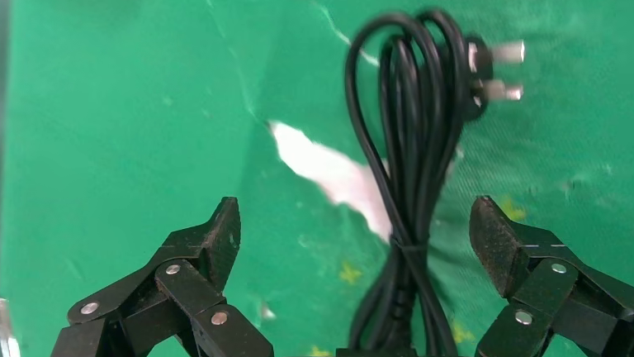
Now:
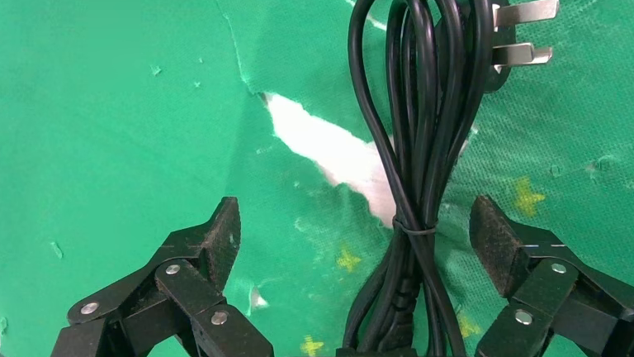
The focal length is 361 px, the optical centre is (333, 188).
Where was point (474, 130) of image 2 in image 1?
[459, 153]
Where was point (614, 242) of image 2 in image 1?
[589, 252]
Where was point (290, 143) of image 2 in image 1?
[294, 166]
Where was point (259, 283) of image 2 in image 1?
[267, 296]
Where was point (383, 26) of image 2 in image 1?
[375, 64]
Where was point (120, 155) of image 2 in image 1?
[134, 179]
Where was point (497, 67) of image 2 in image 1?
[476, 98]
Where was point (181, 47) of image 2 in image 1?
[191, 80]
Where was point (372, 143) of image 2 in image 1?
[367, 165]
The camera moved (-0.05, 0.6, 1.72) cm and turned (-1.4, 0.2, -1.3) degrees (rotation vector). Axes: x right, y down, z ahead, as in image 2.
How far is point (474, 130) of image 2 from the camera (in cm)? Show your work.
Match in image 1: (459, 153)
Lens distortion: small
Without the rotation = (459, 153) rotated by (1.4, -0.2, 1.3) degrees = (459, 147)
Parallax in y = 147 - 130 = 17 px
Pixels from centre = 147 - 188 = -41 px
Depth = (focal length × move down - pixels from centre × move ahead) / parallax = (361 × 0.6 - (-41) × 1.72) / 17 = (216.6 - (-70.52)) / 17 = 287.12 / 17 = 16.9 cm
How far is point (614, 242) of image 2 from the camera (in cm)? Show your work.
Match in image 1: (589, 252)
Lens distortion: small
Without the rotation = (589, 252) rotated by (1.4, -0.2, 1.3) degrees = (585, 249)
Parallax in x = 585 - 614 = -29 px
Pixels from centre = 585 - 333 = 252 px
Depth = (focal length × move right - pixels from centre × move ahead) / parallax = (361 × (-0.05) - 252 × 1.72) / (-29) = (-18.05 - 433.44) / (-29) = -451.49 / (-29) = 15.6 cm
